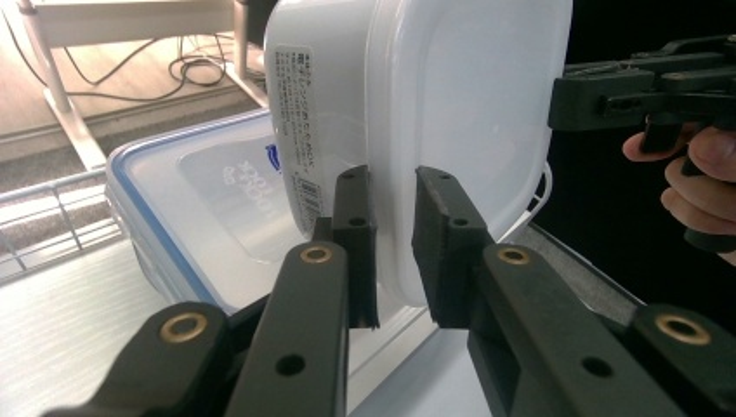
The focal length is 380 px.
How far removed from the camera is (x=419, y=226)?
4.05 inches

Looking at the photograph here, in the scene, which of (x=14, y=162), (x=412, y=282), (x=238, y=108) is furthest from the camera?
(x=238, y=108)

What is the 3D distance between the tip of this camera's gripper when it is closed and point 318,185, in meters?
0.059

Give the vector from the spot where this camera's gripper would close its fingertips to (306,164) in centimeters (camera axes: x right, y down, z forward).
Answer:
(-3.6, -2.1, 4.8)

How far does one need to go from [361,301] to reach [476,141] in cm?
11.0

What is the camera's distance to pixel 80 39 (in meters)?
1.314

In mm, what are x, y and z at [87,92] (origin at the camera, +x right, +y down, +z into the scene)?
(-1153, -476, 1535)

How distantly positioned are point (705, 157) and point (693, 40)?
7.4cm

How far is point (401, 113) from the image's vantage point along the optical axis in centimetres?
10.6

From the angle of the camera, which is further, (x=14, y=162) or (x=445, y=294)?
(x=14, y=162)

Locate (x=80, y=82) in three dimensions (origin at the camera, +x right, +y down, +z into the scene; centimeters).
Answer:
(-119.9, -52.7, 155.8)

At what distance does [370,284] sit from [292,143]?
9.5cm

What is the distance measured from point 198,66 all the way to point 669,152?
2.058 metres

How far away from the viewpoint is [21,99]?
4.610ft

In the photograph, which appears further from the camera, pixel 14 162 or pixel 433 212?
pixel 14 162

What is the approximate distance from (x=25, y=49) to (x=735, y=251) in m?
2.024

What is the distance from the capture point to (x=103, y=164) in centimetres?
127.9

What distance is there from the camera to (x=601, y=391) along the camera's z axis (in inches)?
1.82

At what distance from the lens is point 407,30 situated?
0.099 metres

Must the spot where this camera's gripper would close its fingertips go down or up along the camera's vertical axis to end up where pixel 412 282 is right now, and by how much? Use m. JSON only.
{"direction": "down", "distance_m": 0.024}

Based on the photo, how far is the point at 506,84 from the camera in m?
0.164

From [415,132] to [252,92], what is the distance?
73.82 inches

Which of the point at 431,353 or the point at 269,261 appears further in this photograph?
the point at 431,353

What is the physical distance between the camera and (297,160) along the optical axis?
16.3 cm

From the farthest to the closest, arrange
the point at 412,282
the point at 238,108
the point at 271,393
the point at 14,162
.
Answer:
the point at 238,108, the point at 14,162, the point at 412,282, the point at 271,393

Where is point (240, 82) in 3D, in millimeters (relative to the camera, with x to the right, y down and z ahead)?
(-627, -620, 1844)

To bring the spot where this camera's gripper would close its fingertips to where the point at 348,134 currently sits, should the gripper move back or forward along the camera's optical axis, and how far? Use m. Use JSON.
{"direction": "forward", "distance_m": 0.019}
